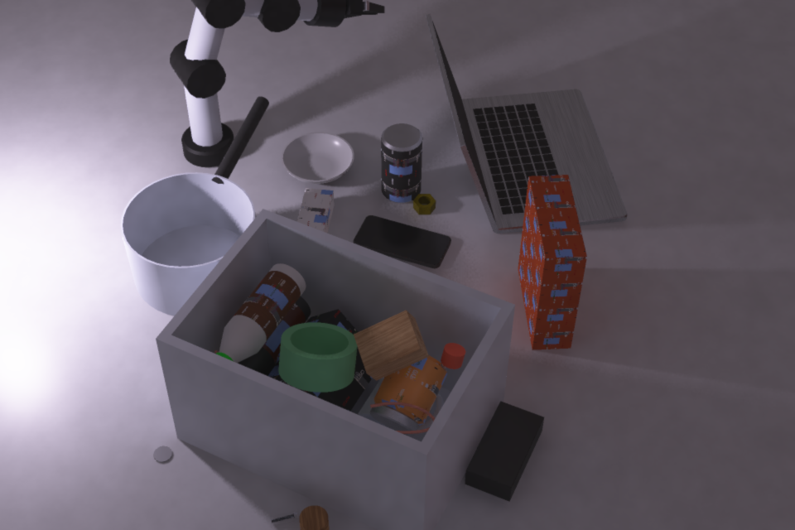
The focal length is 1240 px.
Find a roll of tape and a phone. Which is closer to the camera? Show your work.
Roll of tape: pixel (316, 366), depth: about 156.3 cm
Phone: pixel (402, 241), depth: about 196.3 cm
Comparison: 156.3 < 196.3
Answer: roll of tape
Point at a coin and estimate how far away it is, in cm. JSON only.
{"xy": [162, 454], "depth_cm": 169.7}
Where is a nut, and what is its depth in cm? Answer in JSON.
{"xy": [424, 200], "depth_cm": 202.8}
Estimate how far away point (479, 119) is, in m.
2.155
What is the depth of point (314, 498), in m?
1.647
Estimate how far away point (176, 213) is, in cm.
196.0
